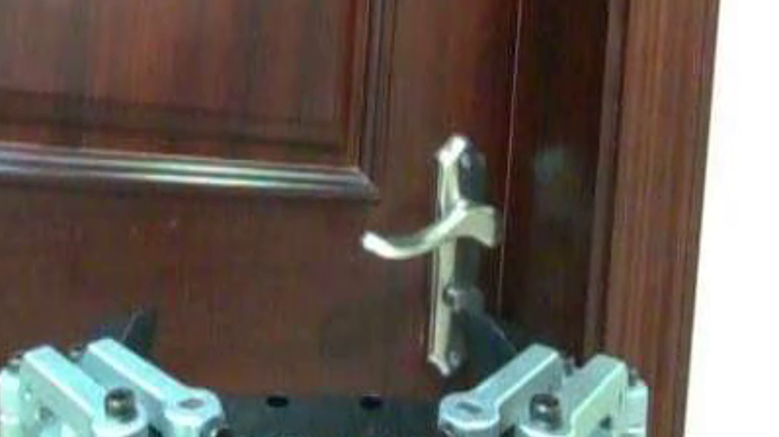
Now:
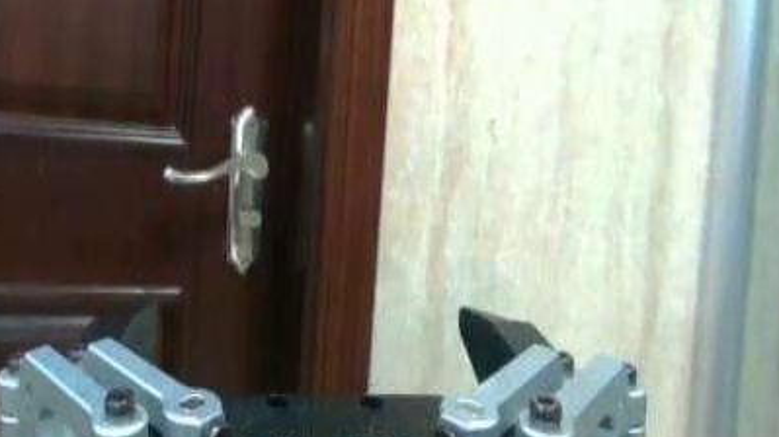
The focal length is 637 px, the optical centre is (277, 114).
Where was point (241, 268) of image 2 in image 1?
[445, 371]
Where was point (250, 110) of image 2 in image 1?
[463, 140]
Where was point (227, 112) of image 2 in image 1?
[431, 143]
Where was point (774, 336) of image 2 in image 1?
out of view
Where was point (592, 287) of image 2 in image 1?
out of view
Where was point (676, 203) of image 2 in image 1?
out of view
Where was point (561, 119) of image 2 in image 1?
out of view
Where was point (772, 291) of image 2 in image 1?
out of view
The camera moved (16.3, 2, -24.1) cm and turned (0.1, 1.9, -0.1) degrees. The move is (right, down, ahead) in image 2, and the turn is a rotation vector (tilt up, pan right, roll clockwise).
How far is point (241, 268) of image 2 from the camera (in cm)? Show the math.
Same point in image 1: (445, 371)
Lens distortion: small, but non-square pixels can throw off triangulation
Depth: about 75.2 cm
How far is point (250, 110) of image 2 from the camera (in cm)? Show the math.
Same point in image 1: (463, 140)
Lens distortion: small
With the camera's turn undone = (463, 140) rotated by (-0.1, -1.9, 0.1) degrees = (440, 141)
Parallax in x = 440 - 250 = 190 px
Pixels from centre = 440 - 277 = 163 px
Depth = (focal length * move right - pixels from centre * move ahead) / parallax = (637 * 16.3 - 163 * (-24.1)) / 190 = (10383.1 - (-3928.3)) / 190 = 14311.4 / 190 = 75.3 cm
